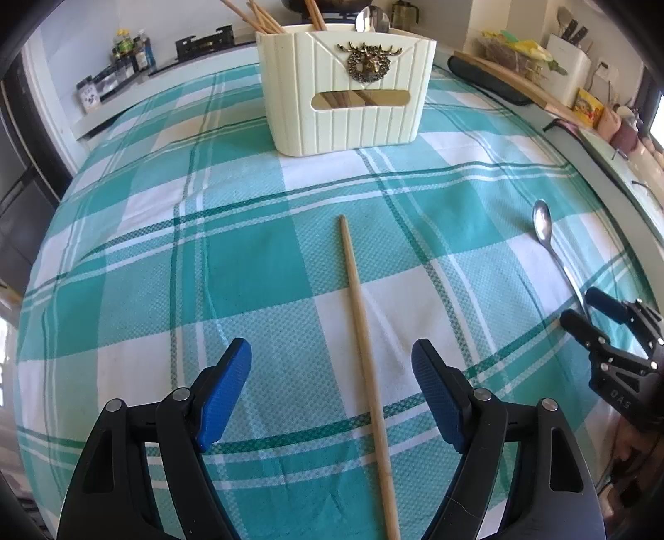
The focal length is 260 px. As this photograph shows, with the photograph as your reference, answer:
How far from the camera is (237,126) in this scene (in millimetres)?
272

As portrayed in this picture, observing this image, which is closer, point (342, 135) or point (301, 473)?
point (301, 473)

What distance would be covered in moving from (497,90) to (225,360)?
609 millimetres

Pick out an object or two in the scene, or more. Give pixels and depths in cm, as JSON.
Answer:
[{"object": "single wooden chopstick", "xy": [365, 357], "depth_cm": 13.4}, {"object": "spoon", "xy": [548, 237], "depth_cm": 17.8}, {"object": "cream utensil holder", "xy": [345, 87], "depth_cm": 17.4}]

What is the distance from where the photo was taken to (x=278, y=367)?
0.435 ft

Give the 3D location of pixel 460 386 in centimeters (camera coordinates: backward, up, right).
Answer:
(-7.5, -3.9, 4.5)

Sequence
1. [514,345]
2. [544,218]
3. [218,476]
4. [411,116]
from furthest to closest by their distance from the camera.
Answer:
[411,116]
[544,218]
[514,345]
[218,476]

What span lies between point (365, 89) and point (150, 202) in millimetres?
228

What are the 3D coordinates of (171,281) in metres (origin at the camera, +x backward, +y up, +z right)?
(-0.159, -0.005, -0.114)

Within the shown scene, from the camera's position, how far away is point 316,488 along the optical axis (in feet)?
0.322

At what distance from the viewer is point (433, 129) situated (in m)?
0.273

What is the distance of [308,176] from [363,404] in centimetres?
18.3

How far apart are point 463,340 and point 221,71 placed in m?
0.690

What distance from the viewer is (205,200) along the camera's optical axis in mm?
197

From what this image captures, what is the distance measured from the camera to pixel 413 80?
6.98 inches

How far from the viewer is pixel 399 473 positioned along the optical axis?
0.332 ft

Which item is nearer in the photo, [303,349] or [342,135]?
[303,349]

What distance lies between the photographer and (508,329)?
0.141 m
